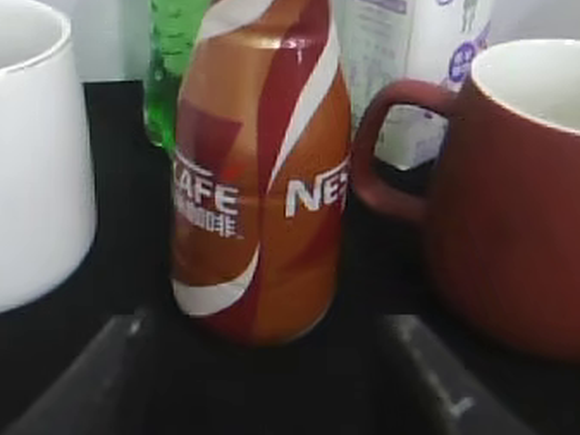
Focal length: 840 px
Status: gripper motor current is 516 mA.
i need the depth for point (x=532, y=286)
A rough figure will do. 269 mm
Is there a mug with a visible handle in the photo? Yes, there is.
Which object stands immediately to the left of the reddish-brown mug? The Nescafe coffee container
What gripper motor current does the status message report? The reported gripper motor current is 516 mA.
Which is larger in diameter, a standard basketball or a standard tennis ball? A standard basketball is larger in diameter than a standard tennis ball.
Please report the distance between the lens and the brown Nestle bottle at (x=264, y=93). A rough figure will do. 235 mm
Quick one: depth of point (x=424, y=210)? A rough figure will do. 305 mm
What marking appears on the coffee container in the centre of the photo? It bears white brand lettering and curved white and dark-red bands.
